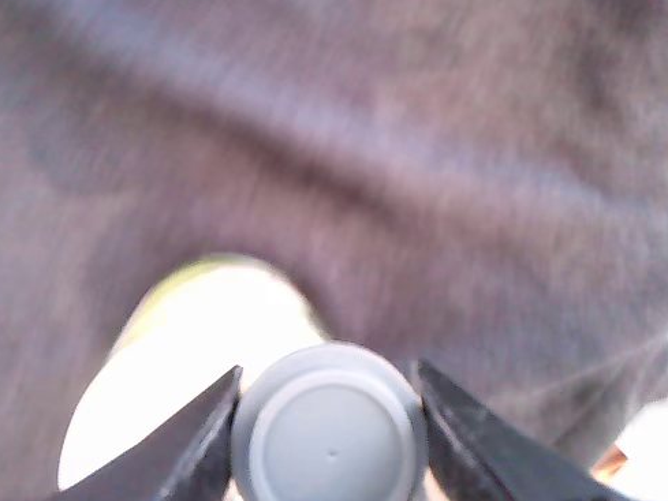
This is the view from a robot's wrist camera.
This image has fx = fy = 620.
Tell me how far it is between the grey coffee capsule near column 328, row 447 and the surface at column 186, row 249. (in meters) 0.133
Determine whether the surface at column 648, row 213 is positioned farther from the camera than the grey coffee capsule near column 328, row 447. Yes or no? Yes.
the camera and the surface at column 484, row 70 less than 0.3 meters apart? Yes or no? Yes.
